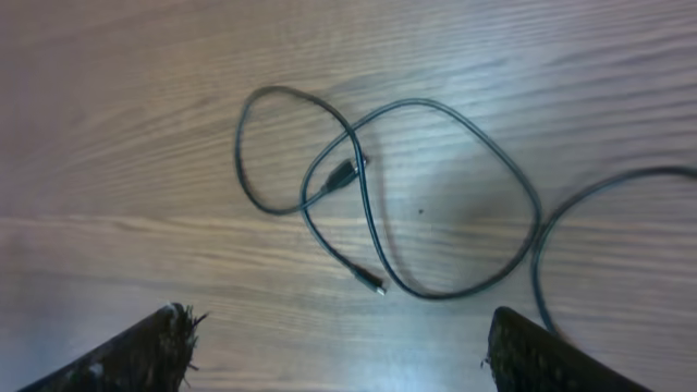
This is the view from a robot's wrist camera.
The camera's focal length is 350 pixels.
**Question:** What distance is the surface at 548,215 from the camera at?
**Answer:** Approximately 10.2 in.

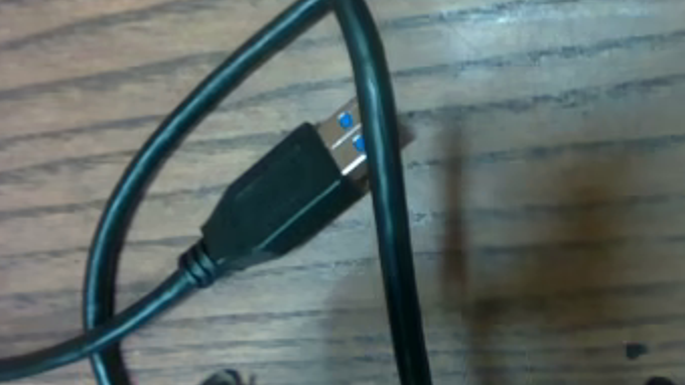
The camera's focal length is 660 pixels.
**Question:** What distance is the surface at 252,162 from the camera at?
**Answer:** Approximately 5.3 in.

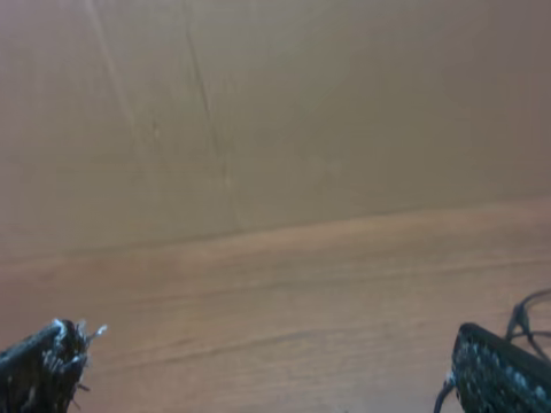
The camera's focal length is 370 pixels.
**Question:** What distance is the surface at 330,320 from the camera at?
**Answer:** Approximately 19.2 in.

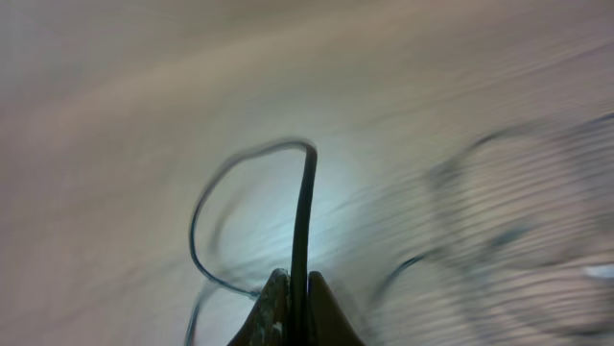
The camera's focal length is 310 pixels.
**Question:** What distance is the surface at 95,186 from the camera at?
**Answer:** Approximately 15.0 in.

